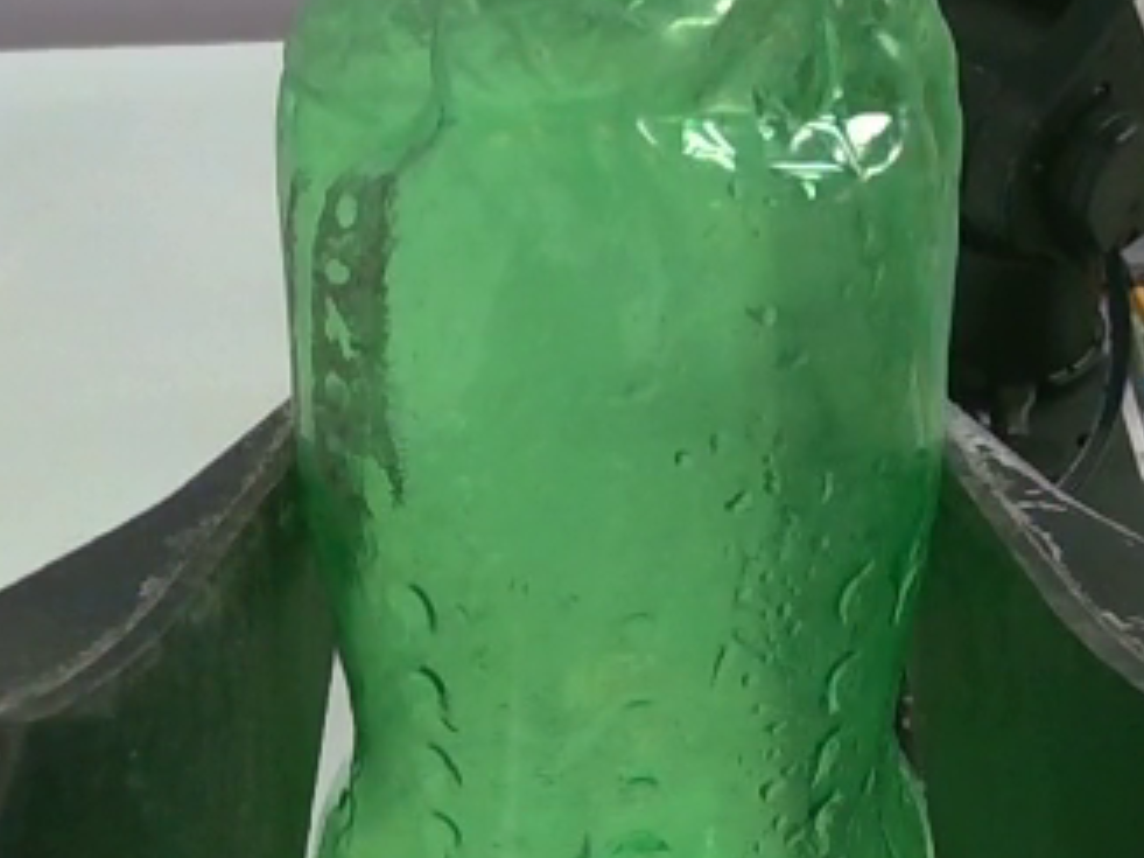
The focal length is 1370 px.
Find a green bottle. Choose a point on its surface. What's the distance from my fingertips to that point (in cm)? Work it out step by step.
Where the fingertips would meet: at (628, 425), depth ≈ 14.9 cm
Green bottle: at (620, 110), depth ≈ 9.7 cm
Ahead = object depth − fingertip depth = 9.7 − 14.9 = -5.2 cm
Right of the fingertips ≈ 0.0 cm
Down from the fingertips ≈ -2.8 cm
Straight-line distance = √(ahead² + right² + down²) = √((-5.2)² + 0.0² + (-2.8)²) = 5.9 cm
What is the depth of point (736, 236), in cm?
9.9
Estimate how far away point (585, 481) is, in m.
0.102
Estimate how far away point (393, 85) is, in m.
0.100
